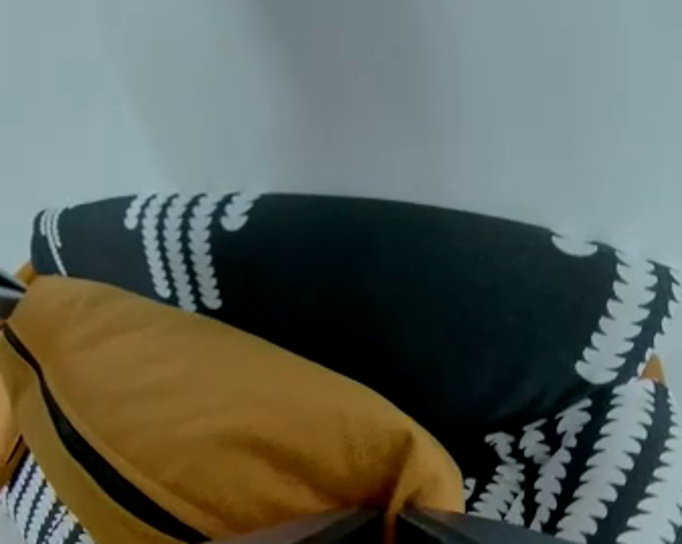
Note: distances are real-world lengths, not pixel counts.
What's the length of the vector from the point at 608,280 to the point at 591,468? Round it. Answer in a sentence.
It comes to 18 centimetres.
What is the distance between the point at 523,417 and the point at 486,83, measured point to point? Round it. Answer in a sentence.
That's roughly 34 centimetres.
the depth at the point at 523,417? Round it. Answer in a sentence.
It's 28 centimetres away.
